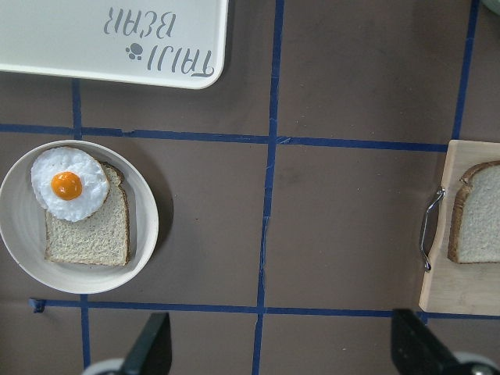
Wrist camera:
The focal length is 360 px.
(1) How far laterally do the gripper fingers have to travel to be aligned with the plate near column 21, row 214? In millimetres, please. Return JSON. Use signs: + is left.
Solution: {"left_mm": 308}
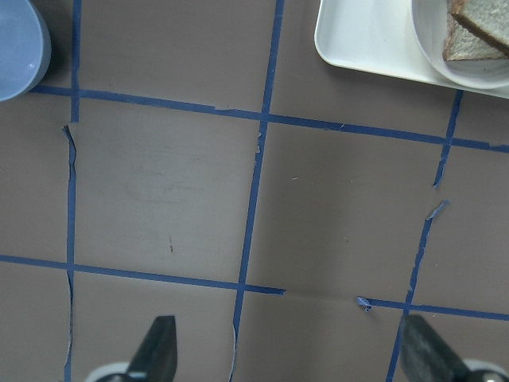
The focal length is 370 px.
(2) How far laterally do the gripper fingers have to travel to be aligned with the bread near column 485, row 17? In millimetres, please. Return JSON. Positive means left.
Solution: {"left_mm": -240}
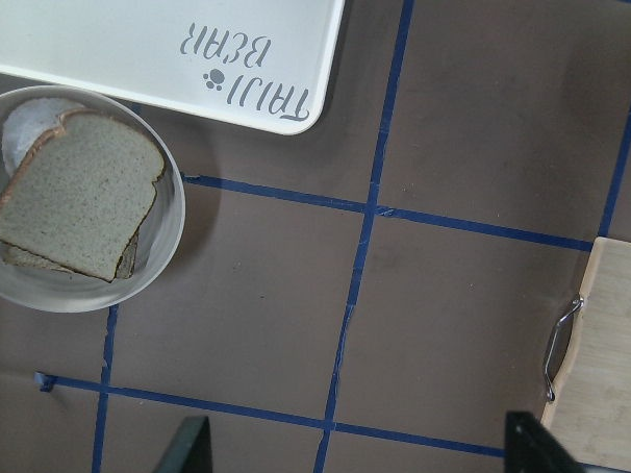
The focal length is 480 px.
(3) How far laterally do the gripper fingers have to travel to be aligned with the bread near column 72, row 207? In millimetres, please. Return JSON. Count left as positive.
Solution: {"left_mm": 226}
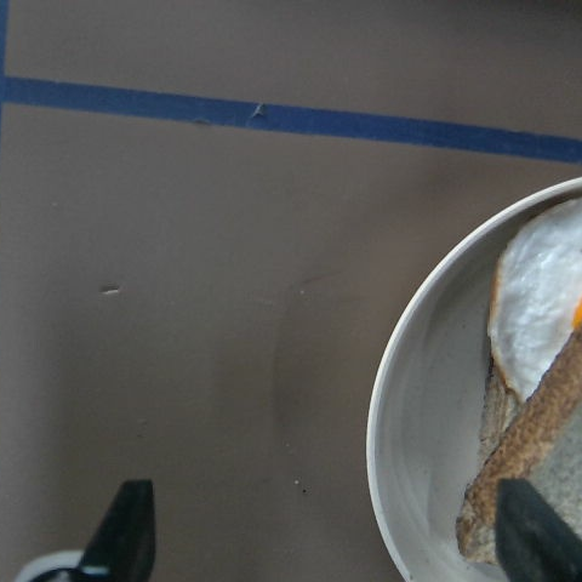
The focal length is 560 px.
(4) How far laterally do the gripper fingers have to travel to be aligned with the egg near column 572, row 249? In millimetres, please. Return JSON. Positive means left.
Solution: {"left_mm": -92}
